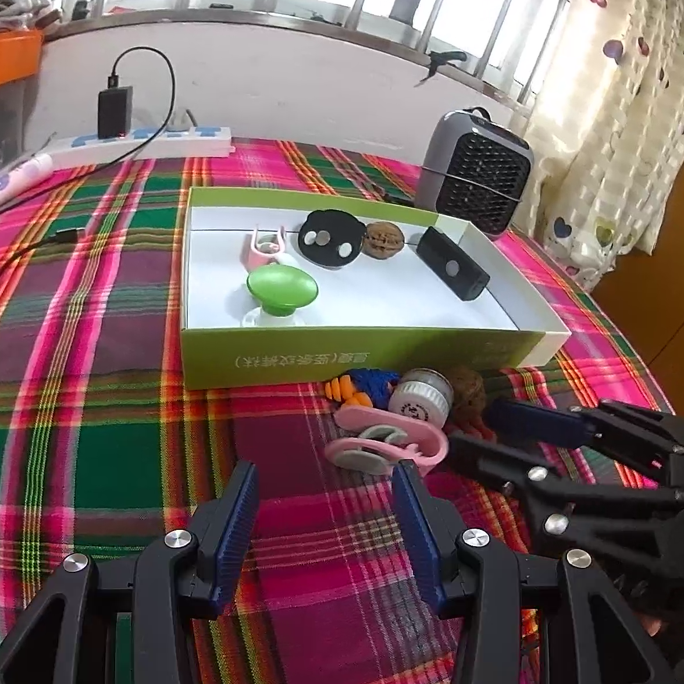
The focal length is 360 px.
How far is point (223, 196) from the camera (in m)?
0.216
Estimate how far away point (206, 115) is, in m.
0.442
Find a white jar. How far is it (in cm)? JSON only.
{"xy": [421, 392], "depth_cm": 14.8}
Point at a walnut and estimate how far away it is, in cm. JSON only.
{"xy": [383, 239], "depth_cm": 24.4}
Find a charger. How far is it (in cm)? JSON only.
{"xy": [115, 113], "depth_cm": 28.0}
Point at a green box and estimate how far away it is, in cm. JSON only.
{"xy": [359, 355], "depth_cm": 15.8}
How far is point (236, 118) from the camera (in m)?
0.461
